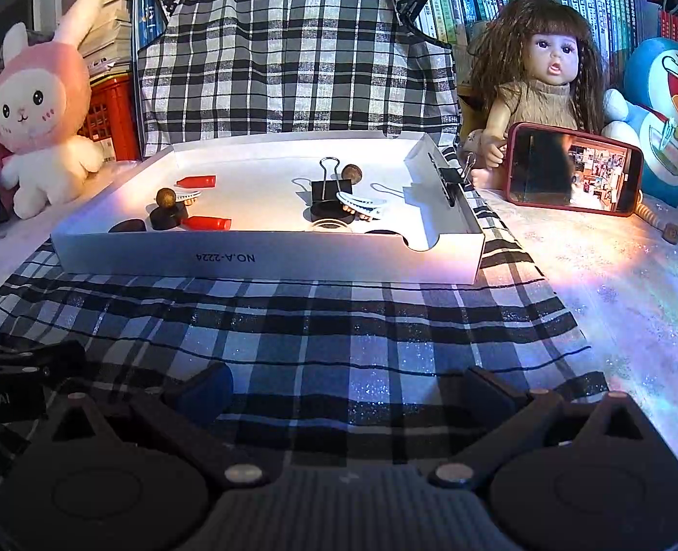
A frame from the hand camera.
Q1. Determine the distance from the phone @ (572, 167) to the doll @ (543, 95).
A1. 9.9 centimeters

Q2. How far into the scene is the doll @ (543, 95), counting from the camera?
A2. 31.6 centimeters

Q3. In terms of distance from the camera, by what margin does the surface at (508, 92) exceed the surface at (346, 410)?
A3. 18.9 centimeters

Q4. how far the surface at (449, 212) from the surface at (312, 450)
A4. 19.7 centimeters

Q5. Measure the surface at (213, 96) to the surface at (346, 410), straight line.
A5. 38.6 centimeters

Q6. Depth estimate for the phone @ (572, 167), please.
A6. 28.6 centimeters

